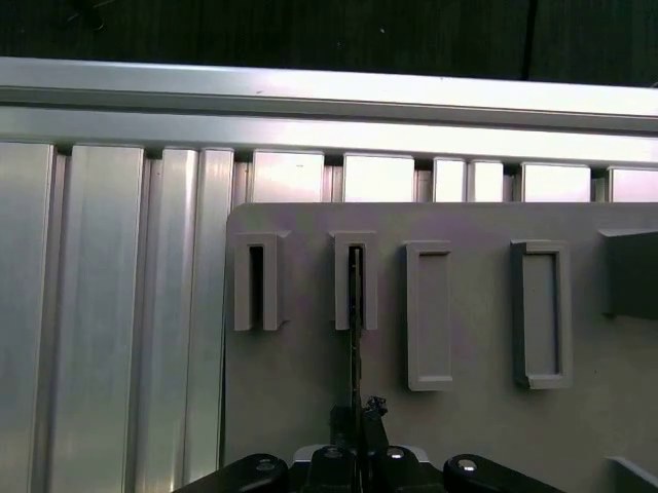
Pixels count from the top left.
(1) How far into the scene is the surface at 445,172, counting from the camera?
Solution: 7.0 in
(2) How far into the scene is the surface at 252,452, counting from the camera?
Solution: 6.6 in
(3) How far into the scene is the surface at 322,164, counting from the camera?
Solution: 7.0 in
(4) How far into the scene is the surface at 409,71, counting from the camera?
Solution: 39.6 in
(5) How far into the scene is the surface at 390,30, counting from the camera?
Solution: 39.8 in
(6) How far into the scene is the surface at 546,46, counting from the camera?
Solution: 40.4 in
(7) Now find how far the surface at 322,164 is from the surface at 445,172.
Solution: 2.1 in
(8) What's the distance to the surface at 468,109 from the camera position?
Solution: 7.1 in
